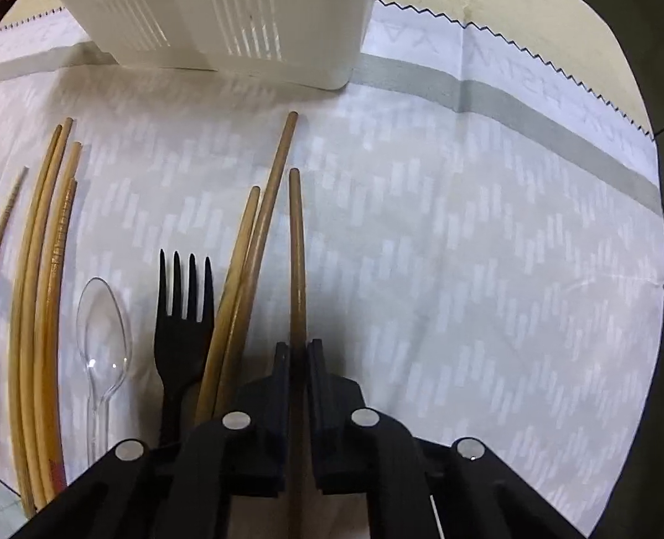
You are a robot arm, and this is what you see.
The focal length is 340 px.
Depth comparison between the spot at pixel (319, 461) and the spot at pixel (468, 307): which is farther?
Answer:
The spot at pixel (468, 307)
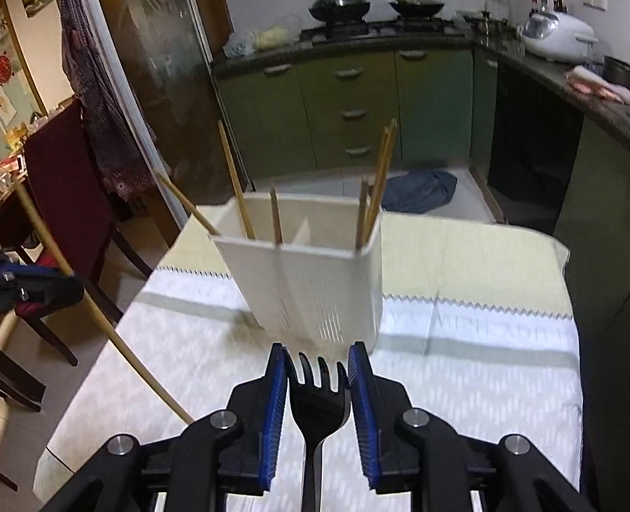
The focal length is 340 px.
Depth comparison between the spot at pixel (579, 250) and the spot at pixel (270, 257): which is farther?
Answer:
The spot at pixel (579, 250)
